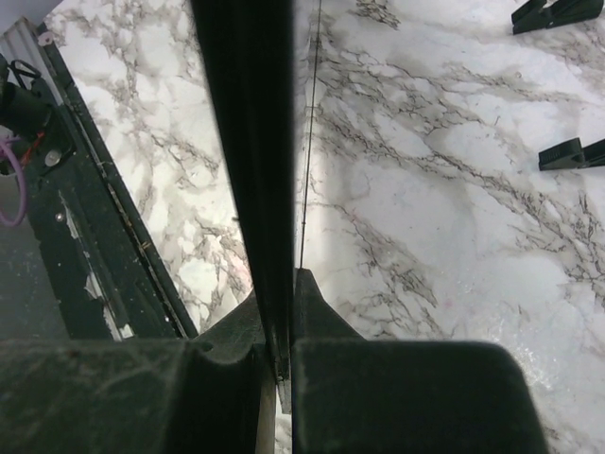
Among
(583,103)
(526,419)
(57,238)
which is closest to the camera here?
(526,419)

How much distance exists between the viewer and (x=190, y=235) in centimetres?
42.7

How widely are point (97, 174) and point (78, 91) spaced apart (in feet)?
0.565

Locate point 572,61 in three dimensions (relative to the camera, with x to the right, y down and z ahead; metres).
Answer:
(0.249, -0.156, 0.342)

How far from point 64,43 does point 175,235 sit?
46.2cm

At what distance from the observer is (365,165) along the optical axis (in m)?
0.380

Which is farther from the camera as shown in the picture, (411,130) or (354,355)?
(411,130)

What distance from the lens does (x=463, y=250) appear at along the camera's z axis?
12.82 inches

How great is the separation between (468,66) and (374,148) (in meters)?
0.126

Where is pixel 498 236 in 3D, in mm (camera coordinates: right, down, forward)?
(168, 7, 319)

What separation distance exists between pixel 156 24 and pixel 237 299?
45.4 cm

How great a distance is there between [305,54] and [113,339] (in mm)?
403

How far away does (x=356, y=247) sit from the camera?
0.359 meters

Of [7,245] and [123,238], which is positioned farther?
[7,245]

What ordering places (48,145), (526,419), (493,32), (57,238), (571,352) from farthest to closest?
(48,145)
(57,238)
(493,32)
(571,352)
(526,419)

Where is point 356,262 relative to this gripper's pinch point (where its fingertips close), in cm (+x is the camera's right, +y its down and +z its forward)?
(5.5, 1.2, 20.5)

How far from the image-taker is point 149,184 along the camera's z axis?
18.53 inches

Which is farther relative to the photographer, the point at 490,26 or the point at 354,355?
the point at 490,26

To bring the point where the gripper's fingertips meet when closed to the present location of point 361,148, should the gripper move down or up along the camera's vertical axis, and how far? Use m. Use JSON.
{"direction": "up", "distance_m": 0.104}

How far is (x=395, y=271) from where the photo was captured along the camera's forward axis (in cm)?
34.0

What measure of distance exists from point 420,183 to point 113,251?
0.370m

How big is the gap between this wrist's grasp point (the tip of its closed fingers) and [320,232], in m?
0.228

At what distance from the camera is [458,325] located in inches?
12.19

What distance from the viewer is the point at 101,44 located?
1.949ft

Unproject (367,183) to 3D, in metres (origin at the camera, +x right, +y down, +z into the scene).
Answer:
(0.062, -0.045, 0.374)

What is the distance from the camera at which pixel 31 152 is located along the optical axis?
562 mm

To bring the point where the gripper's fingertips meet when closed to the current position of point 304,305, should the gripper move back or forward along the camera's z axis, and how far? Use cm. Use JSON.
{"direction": "back", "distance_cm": 4.6}
